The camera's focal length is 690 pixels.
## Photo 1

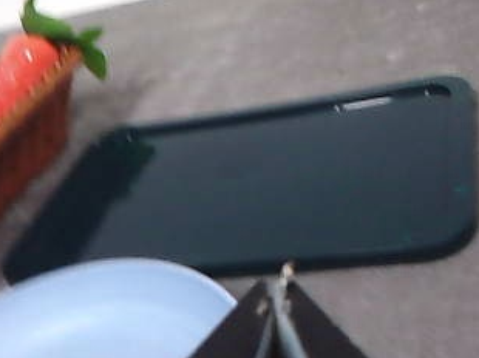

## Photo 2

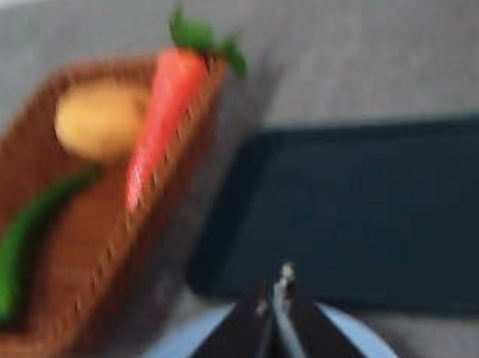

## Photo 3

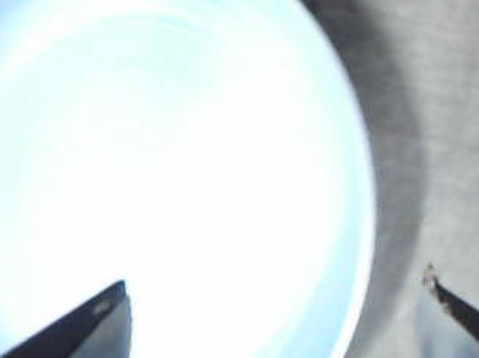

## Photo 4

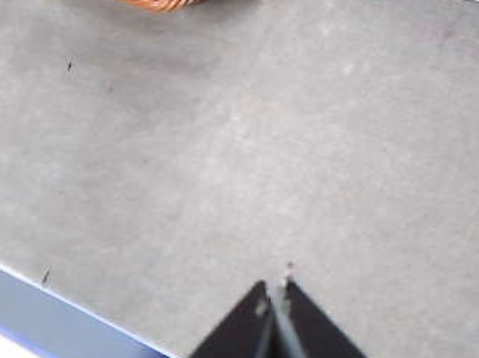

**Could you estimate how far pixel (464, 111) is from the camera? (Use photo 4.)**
414 millimetres

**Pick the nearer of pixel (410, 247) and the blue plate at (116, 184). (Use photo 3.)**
Pixel (410, 247)

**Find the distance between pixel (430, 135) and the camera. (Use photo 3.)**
223 millimetres

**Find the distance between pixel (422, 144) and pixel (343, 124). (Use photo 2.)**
73 millimetres

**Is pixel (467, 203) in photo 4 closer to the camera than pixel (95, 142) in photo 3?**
No

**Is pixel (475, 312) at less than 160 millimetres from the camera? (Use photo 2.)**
No

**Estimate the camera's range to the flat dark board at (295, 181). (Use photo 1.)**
394 millimetres

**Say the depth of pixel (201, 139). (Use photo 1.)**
475 millimetres

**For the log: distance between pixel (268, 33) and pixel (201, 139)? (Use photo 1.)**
177 millimetres

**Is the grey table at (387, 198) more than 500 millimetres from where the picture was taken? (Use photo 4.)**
No

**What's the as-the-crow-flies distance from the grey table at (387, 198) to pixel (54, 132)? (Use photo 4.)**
251 millimetres

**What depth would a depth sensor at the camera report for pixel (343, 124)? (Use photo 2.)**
540 millimetres

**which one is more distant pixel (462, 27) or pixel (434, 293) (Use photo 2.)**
Pixel (462, 27)

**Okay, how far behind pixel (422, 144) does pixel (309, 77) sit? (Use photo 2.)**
113 millimetres

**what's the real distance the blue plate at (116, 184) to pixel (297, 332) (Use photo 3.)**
88 millimetres

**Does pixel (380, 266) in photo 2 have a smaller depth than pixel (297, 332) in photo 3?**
No

